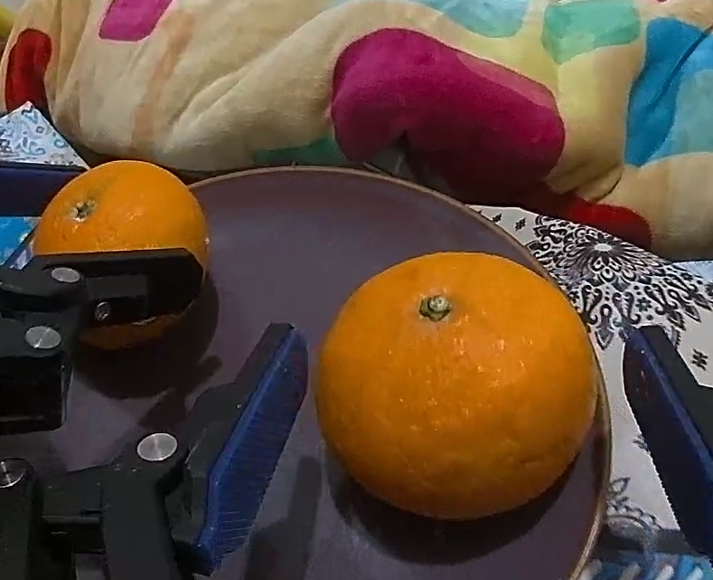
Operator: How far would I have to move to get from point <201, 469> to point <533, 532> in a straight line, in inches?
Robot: 3.5 in.
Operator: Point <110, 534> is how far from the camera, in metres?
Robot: 0.060 m.
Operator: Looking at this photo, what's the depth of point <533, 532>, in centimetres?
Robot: 12.6 cm.
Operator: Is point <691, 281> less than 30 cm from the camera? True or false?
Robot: True.
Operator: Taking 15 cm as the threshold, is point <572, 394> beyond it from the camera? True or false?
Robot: False.
